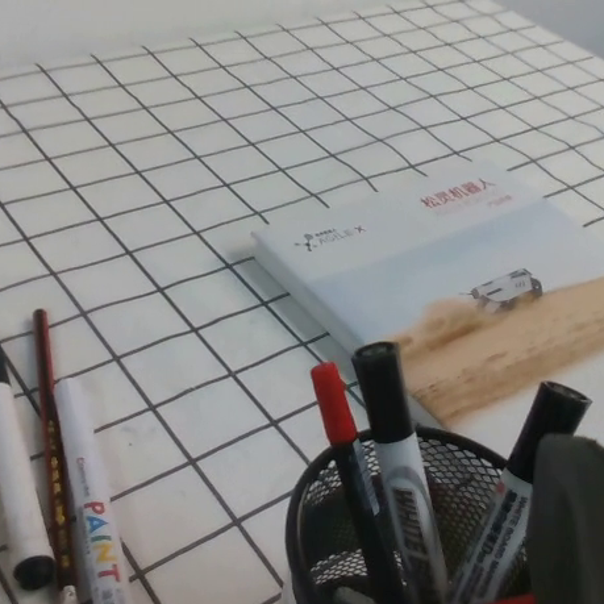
Measured across, the black cap at 375,361 comes to 1.4 cm.
The longest side of the black cap at 375,361 is approximately 3.3 cm.
As the crow flies, the black cap at 375,361 to the marker at 30,552 is 16.3 cm.
Comparing the marker at 30,552 with the black cap at 375,361, the object at greater depth is the marker.
